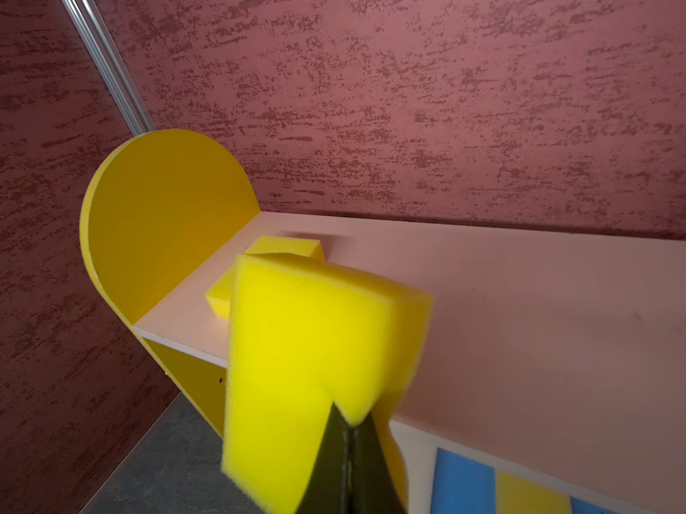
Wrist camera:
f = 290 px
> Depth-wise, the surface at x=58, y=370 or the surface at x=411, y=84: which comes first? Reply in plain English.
That's the surface at x=411, y=84.
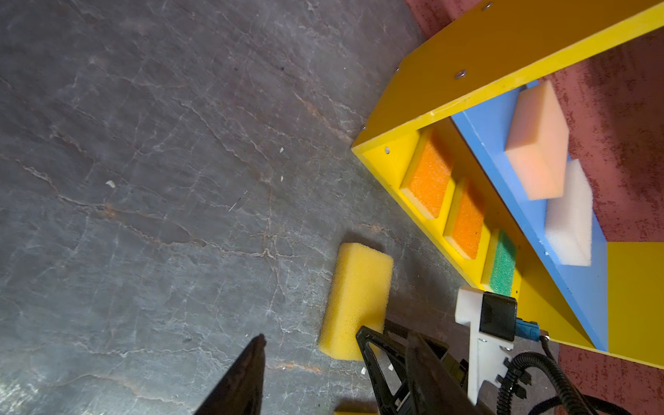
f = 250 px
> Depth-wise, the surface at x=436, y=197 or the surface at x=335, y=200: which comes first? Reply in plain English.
That's the surface at x=335, y=200.
